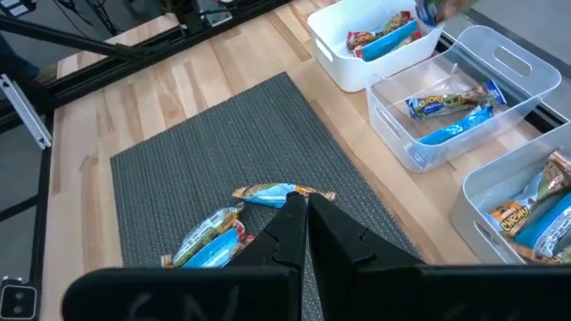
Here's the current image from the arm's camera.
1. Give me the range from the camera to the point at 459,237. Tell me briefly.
About 13 in.
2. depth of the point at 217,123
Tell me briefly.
Looks like 20 in.
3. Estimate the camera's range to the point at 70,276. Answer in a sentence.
It's about 16 in away.
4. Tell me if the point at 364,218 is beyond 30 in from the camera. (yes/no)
No.
